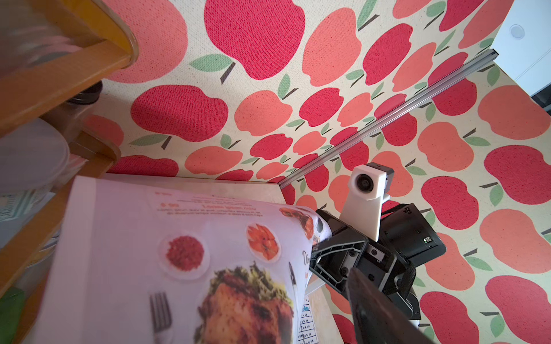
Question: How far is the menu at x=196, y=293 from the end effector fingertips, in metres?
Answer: 0.038 meters

